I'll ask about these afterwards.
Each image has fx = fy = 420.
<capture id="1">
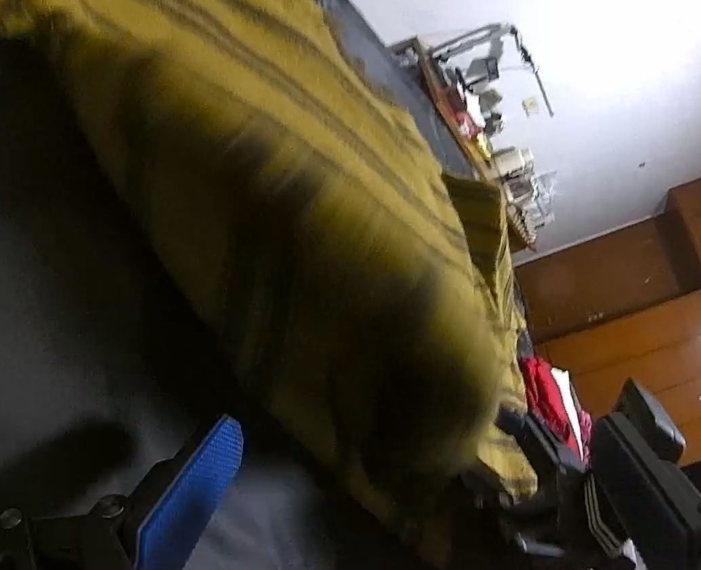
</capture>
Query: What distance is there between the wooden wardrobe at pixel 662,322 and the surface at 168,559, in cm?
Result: approx. 433.8 centimetres
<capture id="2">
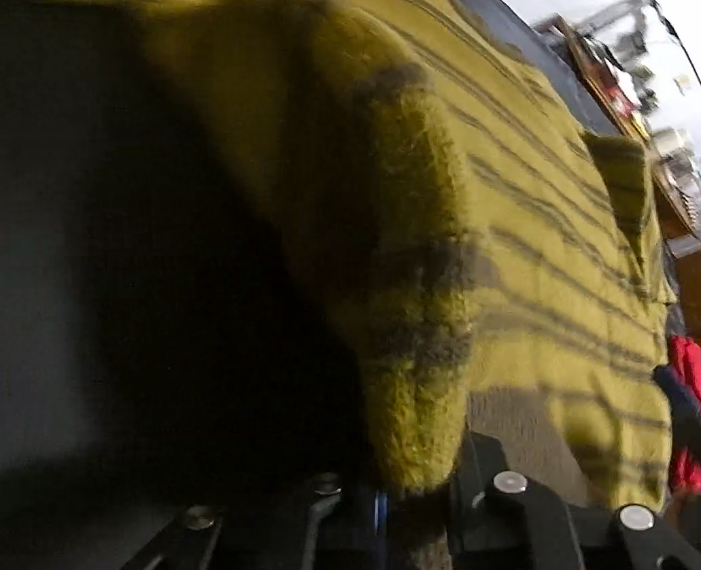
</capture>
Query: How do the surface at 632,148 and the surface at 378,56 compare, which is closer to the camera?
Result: the surface at 378,56
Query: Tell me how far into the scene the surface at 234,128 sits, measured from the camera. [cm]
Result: approx. 12.4 centimetres
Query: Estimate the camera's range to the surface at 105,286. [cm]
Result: approx. 10.8 centimetres
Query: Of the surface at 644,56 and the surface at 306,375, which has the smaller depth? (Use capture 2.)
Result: the surface at 306,375
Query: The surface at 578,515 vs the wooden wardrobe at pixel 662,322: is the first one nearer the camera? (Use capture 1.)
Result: yes
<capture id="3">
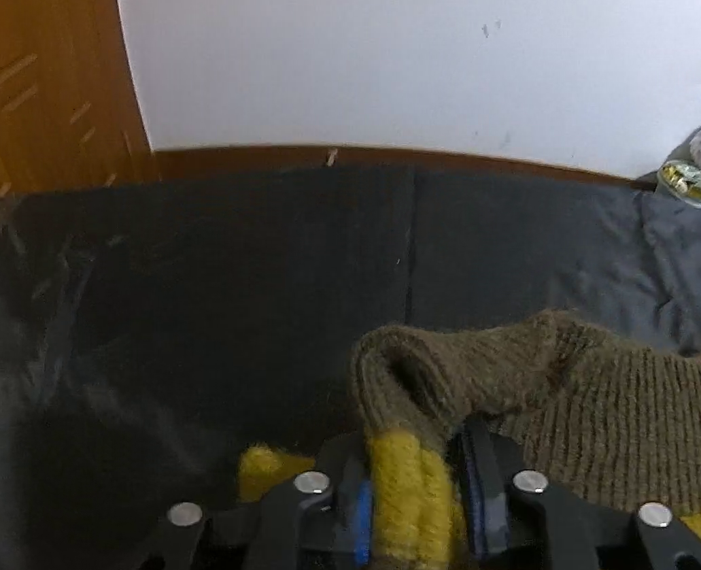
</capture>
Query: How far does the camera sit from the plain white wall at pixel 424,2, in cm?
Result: approx. 106.8 centimetres
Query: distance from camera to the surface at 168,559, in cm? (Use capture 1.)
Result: approx. 6.9 centimetres
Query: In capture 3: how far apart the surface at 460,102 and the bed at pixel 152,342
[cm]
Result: approx. 137.1 centimetres
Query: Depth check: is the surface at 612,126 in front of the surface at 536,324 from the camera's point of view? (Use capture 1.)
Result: yes
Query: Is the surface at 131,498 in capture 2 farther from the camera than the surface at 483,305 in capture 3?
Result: no
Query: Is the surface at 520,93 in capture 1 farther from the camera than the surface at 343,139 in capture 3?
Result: yes
